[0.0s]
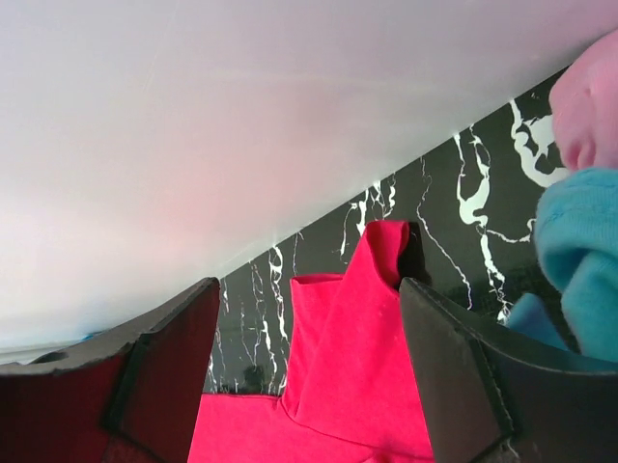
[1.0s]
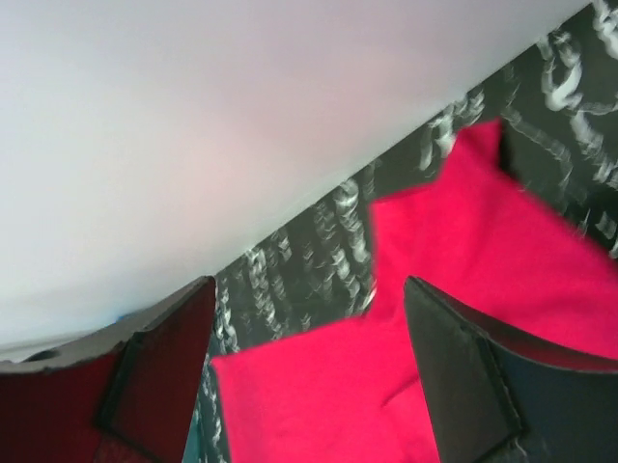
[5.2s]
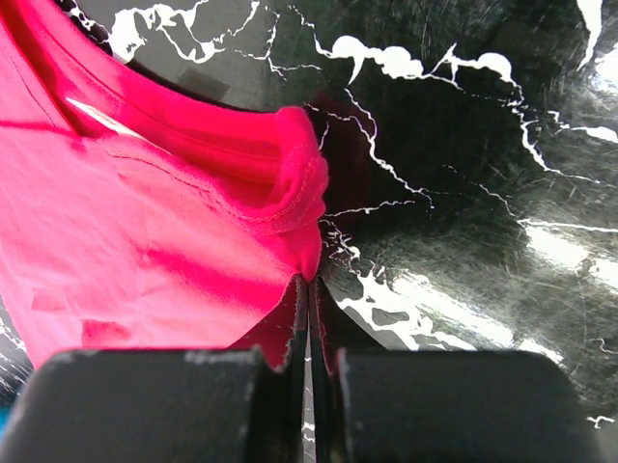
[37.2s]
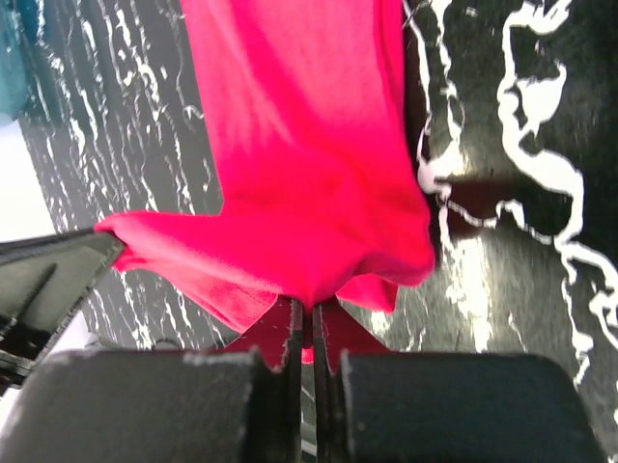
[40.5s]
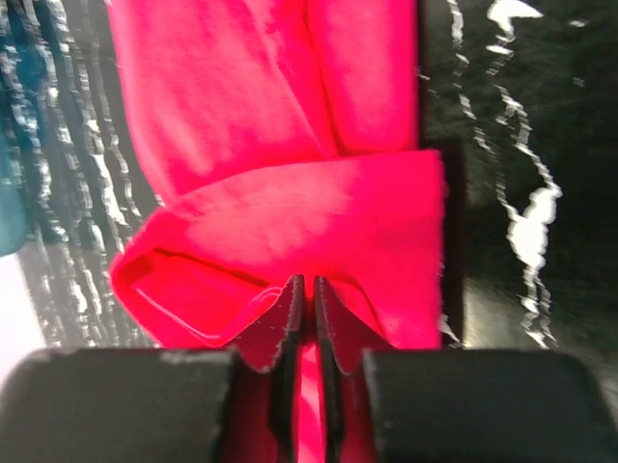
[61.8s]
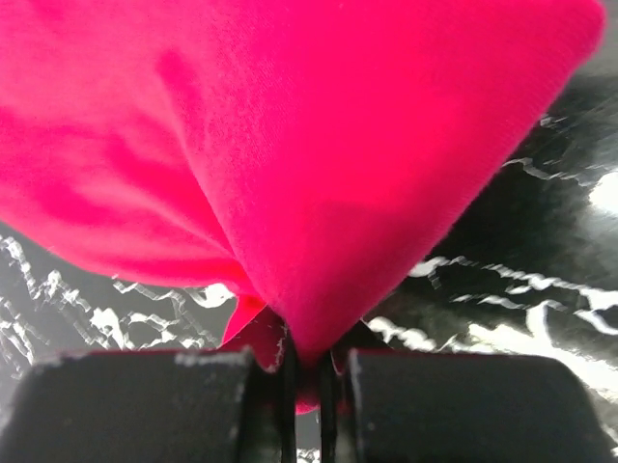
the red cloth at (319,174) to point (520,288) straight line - 81 mm
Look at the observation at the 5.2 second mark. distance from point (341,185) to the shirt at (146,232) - 120 mm
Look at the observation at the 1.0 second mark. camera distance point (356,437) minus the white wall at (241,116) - 158 mm
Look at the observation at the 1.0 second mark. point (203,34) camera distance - 183 mm
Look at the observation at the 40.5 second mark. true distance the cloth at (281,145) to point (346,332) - 103 mm
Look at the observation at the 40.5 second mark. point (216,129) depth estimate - 180 mm
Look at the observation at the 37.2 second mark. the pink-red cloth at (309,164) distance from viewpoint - 202 mm
